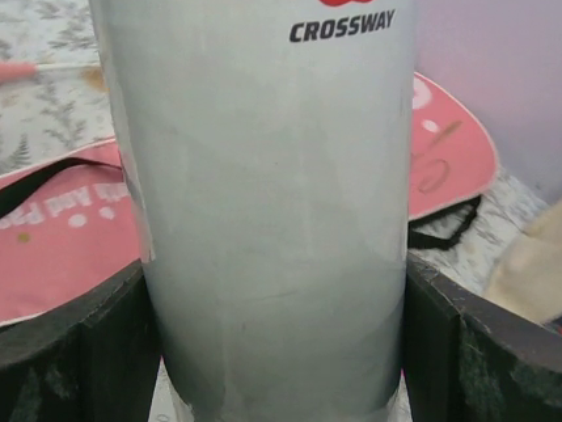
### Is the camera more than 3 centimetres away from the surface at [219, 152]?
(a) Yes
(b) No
(a)

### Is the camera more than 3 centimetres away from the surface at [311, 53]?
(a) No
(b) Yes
(b)

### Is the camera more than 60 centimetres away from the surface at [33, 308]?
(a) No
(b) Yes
(a)

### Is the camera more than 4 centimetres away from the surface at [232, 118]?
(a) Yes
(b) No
(a)

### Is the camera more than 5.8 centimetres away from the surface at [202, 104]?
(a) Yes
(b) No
(a)

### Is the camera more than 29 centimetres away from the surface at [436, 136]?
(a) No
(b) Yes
(b)

